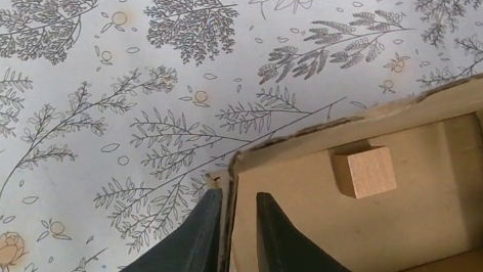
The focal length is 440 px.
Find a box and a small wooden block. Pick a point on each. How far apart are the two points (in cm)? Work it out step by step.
Box: at (468, 222), depth ≈ 27.7 cm
Small wooden block: at (362, 169), depth ≈ 24.6 cm
Offset in the image plane ≈ 8.3 cm
Depth offset = 27.7 − 24.6 = 3.1 cm
Total distance = √(offset in the image plane² + depth offset²) = √(8.3² + 3.1²) = 8.9 cm
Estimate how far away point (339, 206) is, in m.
0.268
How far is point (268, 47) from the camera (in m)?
0.287
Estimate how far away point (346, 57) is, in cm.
29.1
